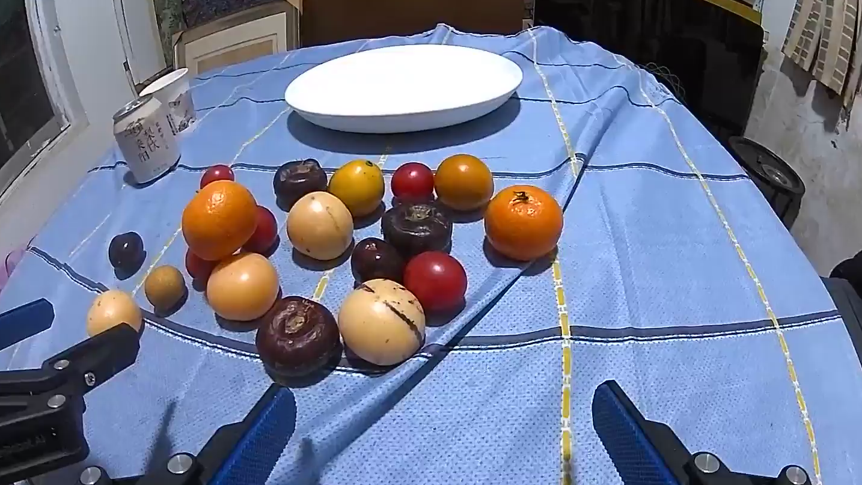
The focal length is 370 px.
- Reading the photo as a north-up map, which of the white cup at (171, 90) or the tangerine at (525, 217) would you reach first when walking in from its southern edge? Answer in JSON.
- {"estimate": "the tangerine"}
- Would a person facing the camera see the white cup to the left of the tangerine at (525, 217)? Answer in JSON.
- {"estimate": "no"}
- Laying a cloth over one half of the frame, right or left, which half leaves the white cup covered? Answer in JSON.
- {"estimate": "left"}
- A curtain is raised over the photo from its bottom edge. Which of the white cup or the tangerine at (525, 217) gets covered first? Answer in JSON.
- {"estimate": "the tangerine"}
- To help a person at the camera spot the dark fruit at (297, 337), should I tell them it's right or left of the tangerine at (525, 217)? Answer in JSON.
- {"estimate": "left"}
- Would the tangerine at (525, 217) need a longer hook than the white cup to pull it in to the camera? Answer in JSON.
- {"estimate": "no"}
